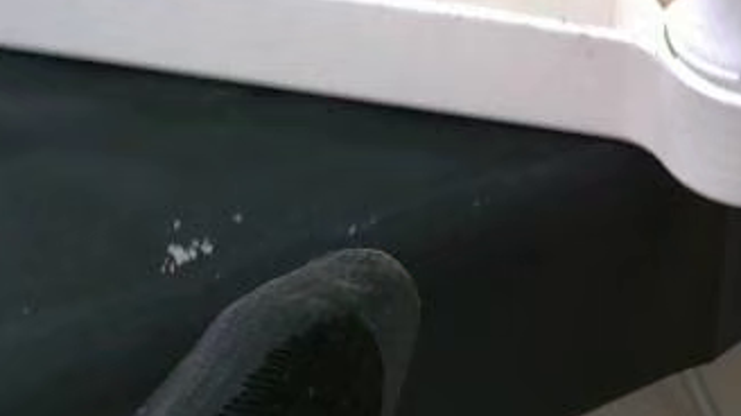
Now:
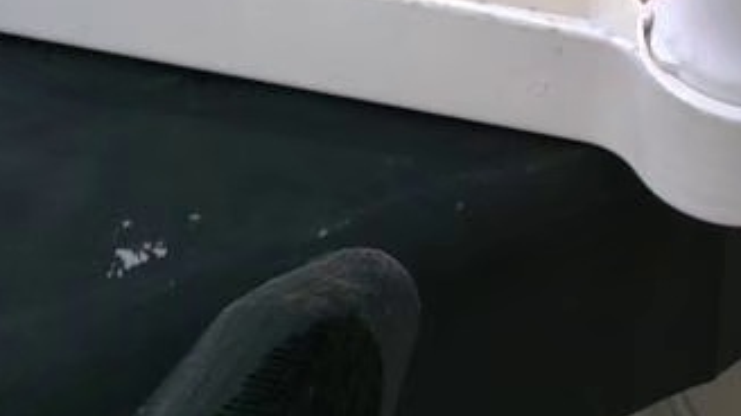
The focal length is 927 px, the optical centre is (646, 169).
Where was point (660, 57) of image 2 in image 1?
moved
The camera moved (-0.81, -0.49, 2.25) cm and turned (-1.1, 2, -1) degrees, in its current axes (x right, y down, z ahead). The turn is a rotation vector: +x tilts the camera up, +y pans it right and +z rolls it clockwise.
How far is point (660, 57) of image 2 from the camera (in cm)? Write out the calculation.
Match in image 1: it moved, so can't triangulate
Depth ≈ 22.7 cm
